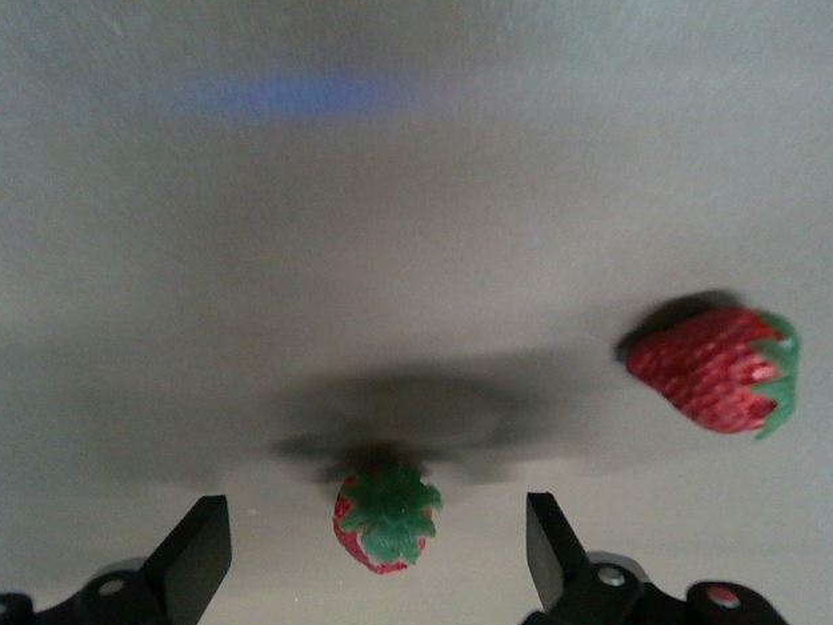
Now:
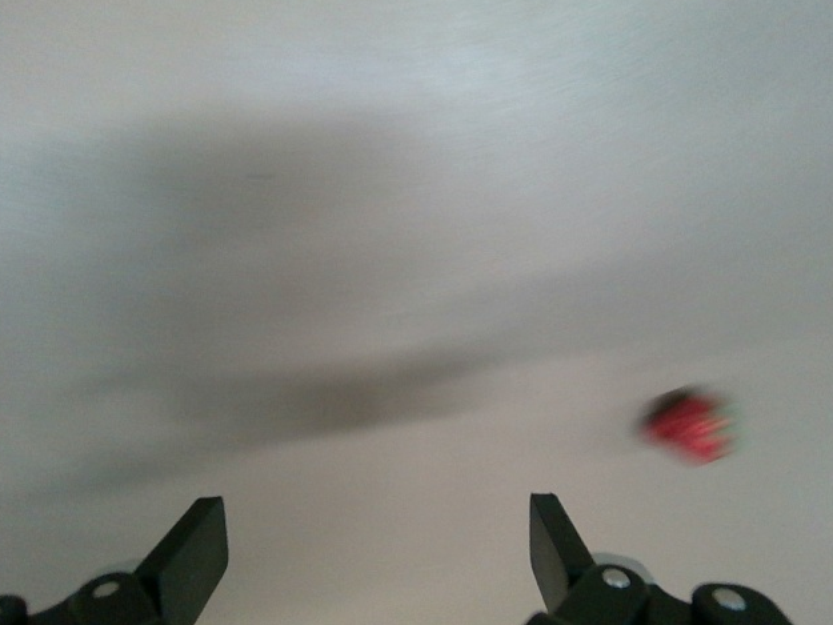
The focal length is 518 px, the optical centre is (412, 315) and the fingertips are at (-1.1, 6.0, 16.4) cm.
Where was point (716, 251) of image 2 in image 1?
out of view
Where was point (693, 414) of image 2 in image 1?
[747, 336]
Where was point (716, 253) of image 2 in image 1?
out of view
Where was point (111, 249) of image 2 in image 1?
out of view
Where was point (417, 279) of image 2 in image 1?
out of view
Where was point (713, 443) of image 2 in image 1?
[754, 402]
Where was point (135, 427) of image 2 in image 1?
out of view
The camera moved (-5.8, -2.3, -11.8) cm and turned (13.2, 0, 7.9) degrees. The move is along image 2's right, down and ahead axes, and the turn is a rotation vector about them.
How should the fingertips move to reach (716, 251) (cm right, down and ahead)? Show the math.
Same point in image 1: out of view, so can't triangulate
Depth ≈ 22.5 cm
Right of the camera ≈ 13.4 cm
Down from the camera ≈ -2.8 cm
From the fingertips = (right, down, depth) - fingertips = (13.4, -2.8, 22.5) - (-1.1, 6.0, 16.4) = (14.5, -8.8, 6.1) cm
Between the fingers? no
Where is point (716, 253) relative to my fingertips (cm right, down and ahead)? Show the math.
Same point in image 1: out of view, so can't triangulate
Depth ≈ 22.6 cm
Right of the camera = (x - centre x) × depth / focal length = (716 - 412) × 22.6 / 518 = 13.3 cm
Down from the camera = (y - centre y) × depth / focal length = (253 - 315) × 22.6 / 518 = -2.7 cm
From the fingertips = (right, down, depth) - fingertips = (13.3, -2.7, 22.6) - (-1.1, 6.0, 16.4) = (14.4, -8.7, 6.2) cm
Between the fingers? no
